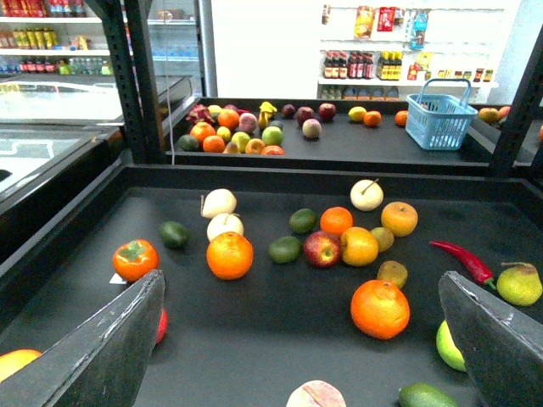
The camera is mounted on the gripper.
To switch this shot from landscape to portrait, suppose you rotate it a quarter turn to the left, counterclockwise. Would the apple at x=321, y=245 then sit below or above the red chili at x=481, y=273?
below
If this photo were flipped left-to-right, on which side would the lemon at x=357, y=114 appear, right or left?
left
If a horizontal line sweeps up the photo from its bottom edge, which would it touch first, the lemon or the red chili at x=481, y=273?
the red chili
If a tracker's offset is estimated x minus true x (rightward positive), and it put the estimate on the apple when the truth was the red chili at x=481, y=273, is the offset positive or negative?
negative
If someone wrongly assumed the red chili at x=481, y=273 and the lemon were equally far from the camera, would they underestimate or overestimate how big the lemon is compared with the red chili at x=481, y=273?
underestimate
Because of the lemon, which side of the frame is the risky lane, left or right?
right
